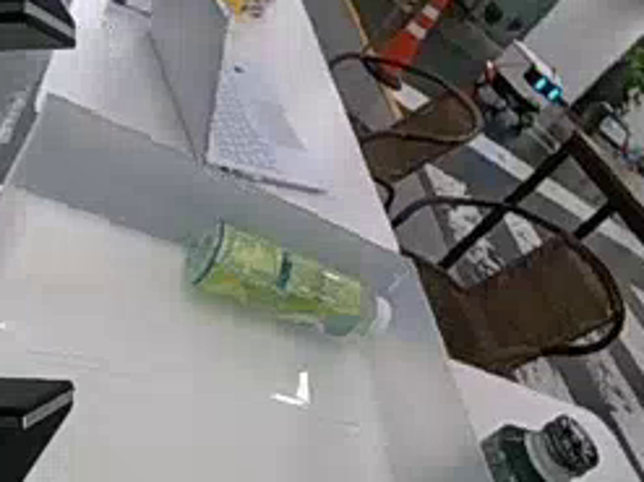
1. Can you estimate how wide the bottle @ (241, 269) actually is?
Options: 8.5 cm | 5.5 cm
5.5 cm
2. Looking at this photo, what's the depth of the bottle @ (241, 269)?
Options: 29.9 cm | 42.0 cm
42.0 cm
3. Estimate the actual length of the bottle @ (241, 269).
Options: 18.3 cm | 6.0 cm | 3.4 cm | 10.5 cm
18.3 cm
